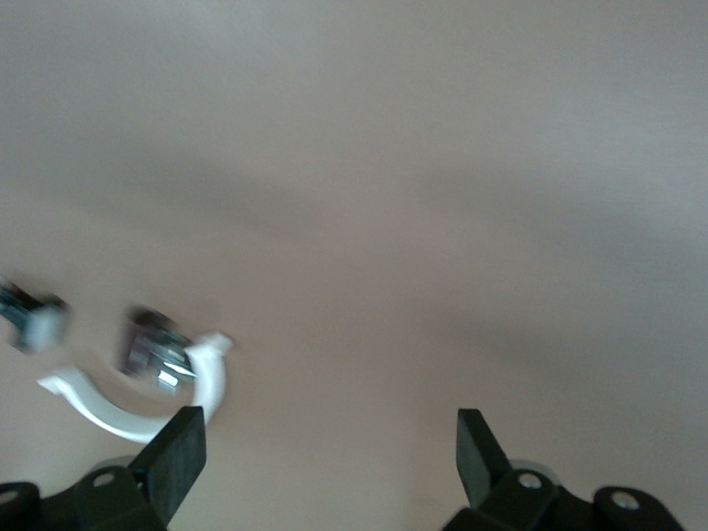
Work out how far left or right the white curved clip seen at x=70, y=382 is from the claw. No need to be exact. Reply in plain English.
28 centimetres left to line up with the white curved clip seen at x=70, y=382.
how far do I still have to push forward to be even with the white curved clip seen at x=70, y=382
No need to be exact. Tell me briefly.
26 centimetres more.
